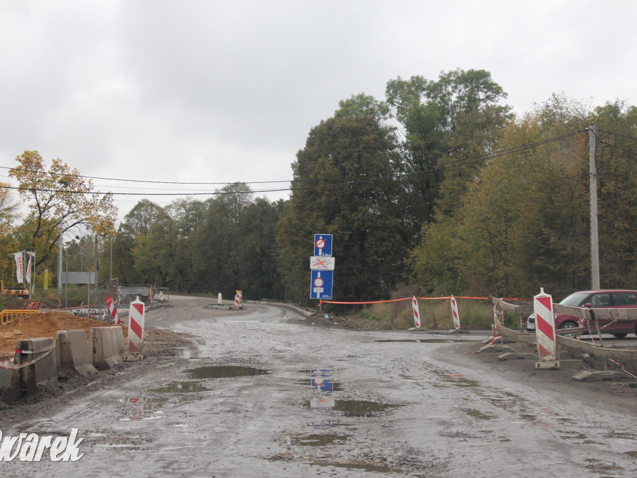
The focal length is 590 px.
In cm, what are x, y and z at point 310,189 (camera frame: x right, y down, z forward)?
(-68, -405, 4815)

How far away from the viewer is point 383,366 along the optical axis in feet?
41.2

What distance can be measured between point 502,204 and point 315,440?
31237mm

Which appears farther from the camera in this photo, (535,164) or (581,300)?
(535,164)

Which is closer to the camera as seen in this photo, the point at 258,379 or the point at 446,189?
the point at 258,379

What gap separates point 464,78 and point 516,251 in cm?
2733

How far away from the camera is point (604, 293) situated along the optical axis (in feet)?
66.0

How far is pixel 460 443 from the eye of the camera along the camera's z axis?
611 cm

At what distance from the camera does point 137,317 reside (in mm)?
15411

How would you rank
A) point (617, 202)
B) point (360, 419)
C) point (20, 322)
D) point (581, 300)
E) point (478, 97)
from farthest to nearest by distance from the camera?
point (478, 97) → point (617, 202) → point (581, 300) → point (20, 322) → point (360, 419)

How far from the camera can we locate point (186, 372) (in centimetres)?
1179

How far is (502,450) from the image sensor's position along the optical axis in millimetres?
5834

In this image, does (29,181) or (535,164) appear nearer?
(535,164)

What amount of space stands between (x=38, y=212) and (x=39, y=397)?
1972 inches

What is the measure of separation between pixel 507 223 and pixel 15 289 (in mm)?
33451

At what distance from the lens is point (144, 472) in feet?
16.9

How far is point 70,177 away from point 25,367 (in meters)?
47.7

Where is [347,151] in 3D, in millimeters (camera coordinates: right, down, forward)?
(2330, -7109, 47371)

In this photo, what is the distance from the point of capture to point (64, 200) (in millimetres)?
53437

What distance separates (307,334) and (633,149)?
19986 mm

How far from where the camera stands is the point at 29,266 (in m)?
41.7

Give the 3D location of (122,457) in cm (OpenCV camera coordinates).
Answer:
(-186, 207, 560)

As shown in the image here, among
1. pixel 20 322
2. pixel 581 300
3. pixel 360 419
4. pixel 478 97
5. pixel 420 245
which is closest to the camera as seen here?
pixel 360 419
